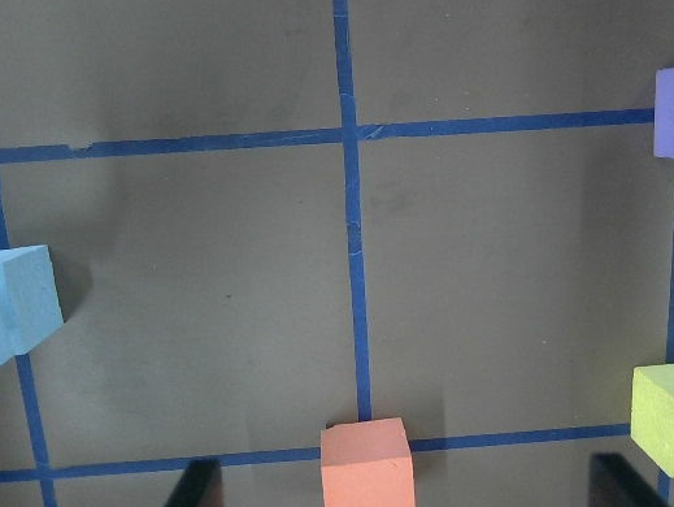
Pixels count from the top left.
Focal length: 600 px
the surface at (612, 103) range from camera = 40.8 cm.
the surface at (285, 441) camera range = 46.0 cm.
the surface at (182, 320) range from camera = 43.8 cm.
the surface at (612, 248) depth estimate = 43.0 cm.
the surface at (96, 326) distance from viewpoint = 43.9 cm.
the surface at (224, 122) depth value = 40.9 cm.
